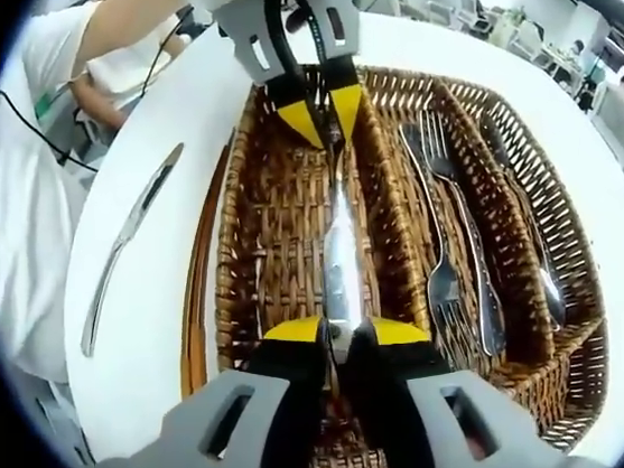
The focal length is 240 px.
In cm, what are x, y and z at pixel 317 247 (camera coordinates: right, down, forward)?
(0.3, 0.8, 14.0)

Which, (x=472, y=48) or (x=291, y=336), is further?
(x=472, y=48)

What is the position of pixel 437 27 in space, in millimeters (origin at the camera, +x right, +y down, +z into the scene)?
(306, -538, 372)

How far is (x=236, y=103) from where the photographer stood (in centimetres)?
21.2

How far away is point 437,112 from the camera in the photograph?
0.590 feet

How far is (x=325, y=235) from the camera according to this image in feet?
0.468

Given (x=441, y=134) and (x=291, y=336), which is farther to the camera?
(x=441, y=134)

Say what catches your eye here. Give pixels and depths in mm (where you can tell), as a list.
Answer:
- white table [138,359]
- wicker tray [261,225]: 146 mm
- spoon [552,290]
- white shirt [27,192]
- thin brown strip [197,303]: 130 mm
- silver knife [341,247]: 135 mm

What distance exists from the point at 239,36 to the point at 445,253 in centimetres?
18.8

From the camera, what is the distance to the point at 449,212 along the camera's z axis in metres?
0.147

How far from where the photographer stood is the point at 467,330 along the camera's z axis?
4.47 inches

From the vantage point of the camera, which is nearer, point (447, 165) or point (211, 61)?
point (447, 165)

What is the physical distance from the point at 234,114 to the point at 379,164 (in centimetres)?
15.8

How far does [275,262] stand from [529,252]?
155 millimetres

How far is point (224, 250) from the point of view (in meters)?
0.103

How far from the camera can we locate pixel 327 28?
0.310 feet

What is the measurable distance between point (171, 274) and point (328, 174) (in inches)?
5.08

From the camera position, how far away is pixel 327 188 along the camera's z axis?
0.515 ft
